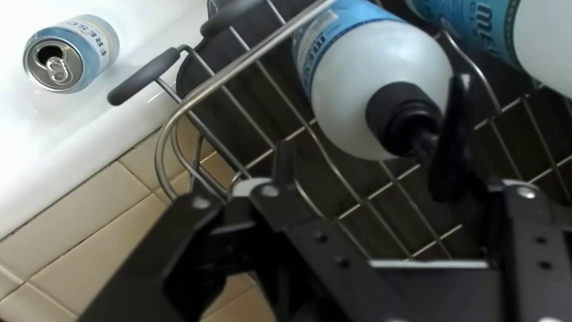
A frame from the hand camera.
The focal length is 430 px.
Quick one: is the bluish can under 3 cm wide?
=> nope
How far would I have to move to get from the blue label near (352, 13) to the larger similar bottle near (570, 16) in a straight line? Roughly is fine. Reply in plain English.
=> My estimate is 10 cm.
